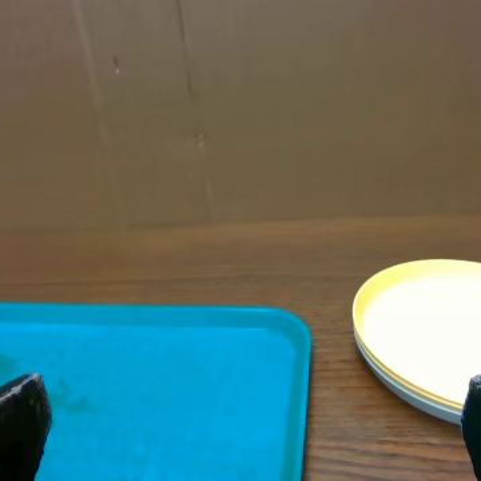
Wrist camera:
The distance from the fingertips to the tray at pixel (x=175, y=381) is eleven inches.
